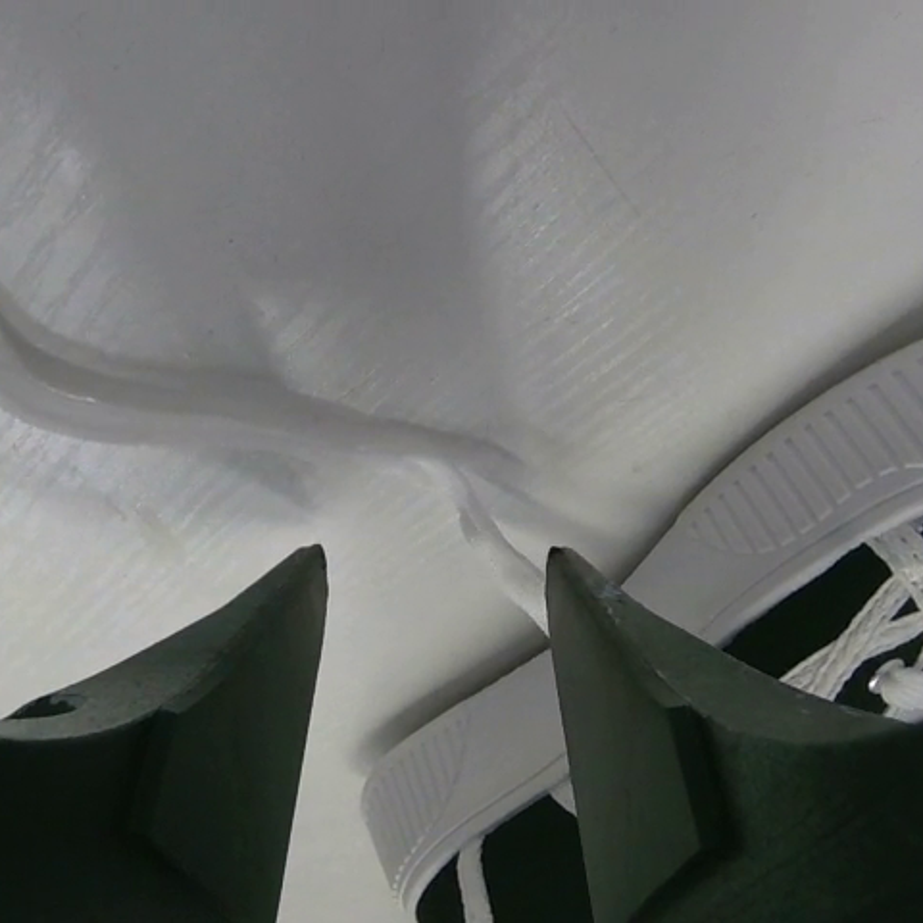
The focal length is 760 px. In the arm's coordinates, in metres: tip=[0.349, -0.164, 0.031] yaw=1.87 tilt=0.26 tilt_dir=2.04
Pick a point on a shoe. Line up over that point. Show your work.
Shoe: at (856, 558)
Where the gripper would land: (413, 496)
Offset right in the image: about 0.080 m
Offset up in the image: about 0.001 m
Image right, in the arm's axes = (cos(yaw), sin(yaw)) = (cos(1.87), sin(1.87)) = (-0.295, 0.956)
Image up, in the arm's axes = (-sin(yaw), cos(yaw)) = (-0.956, -0.295)
Move = offset right * image right + offset up * image up = 0.080 * (-0.295, 0.956) + 0.001 * (-0.956, -0.295) = (-0.025, 0.076) m
New position = tip + move = (0.349, -0.164) + (-0.025, 0.076) = (0.324, -0.088) m
Length of the move = sqrt((-0.025)^2 + 0.076^2) = 0.080 m
Lined up before moving (within 0.02 m)? 0.080 >= 0.02, so no
